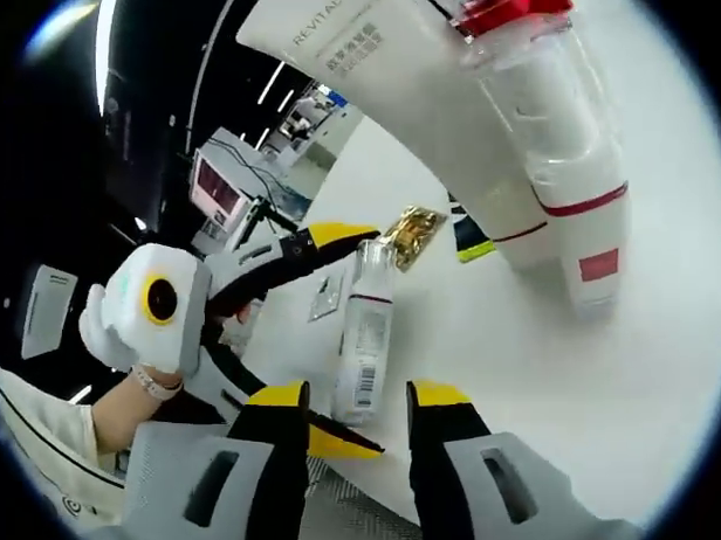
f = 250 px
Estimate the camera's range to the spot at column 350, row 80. roughly 67 mm
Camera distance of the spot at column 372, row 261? roughly 160 mm
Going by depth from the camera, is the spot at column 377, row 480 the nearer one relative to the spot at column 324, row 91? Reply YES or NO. YES
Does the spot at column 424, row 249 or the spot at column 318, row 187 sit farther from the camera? the spot at column 318, row 187
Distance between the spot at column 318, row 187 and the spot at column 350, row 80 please roughly 3737 mm
